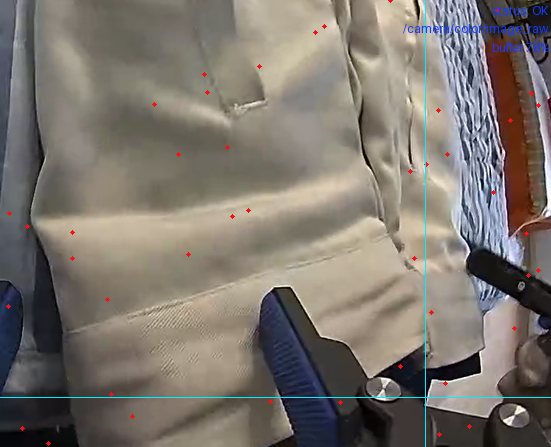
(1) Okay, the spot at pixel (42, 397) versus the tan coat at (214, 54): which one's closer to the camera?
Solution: The spot at pixel (42, 397) is nearer.
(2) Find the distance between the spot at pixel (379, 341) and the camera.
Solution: Close to 17.9 centimeters.
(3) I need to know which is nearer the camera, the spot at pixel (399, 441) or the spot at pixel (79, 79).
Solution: The spot at pixel (399, 441) is closest.
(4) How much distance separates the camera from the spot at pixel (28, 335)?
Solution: It's about 11.8 centimeters away.
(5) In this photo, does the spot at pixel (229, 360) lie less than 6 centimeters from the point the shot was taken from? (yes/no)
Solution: no
